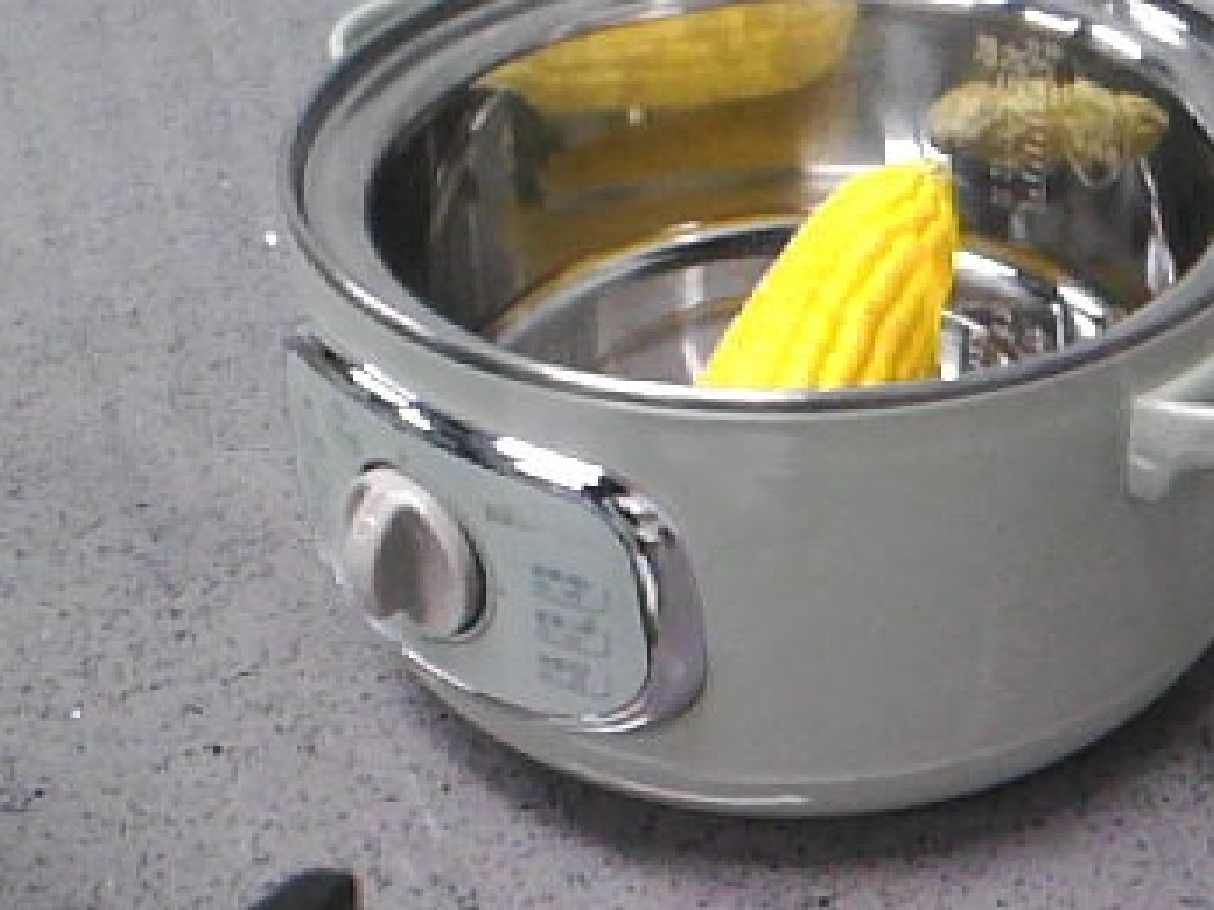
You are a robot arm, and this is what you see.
Input: On a crowded shelf, which would be harder to squeeze into a gap, the corn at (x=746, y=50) or the pot at (x=855, y=600)?
Output: the pot
Input: With the pot at (x=855, y=600) in the right hand and the corn in the left, each pinched across its width, which hand has the larger gap between its fingers, left arm or right arm?
Output: right arm
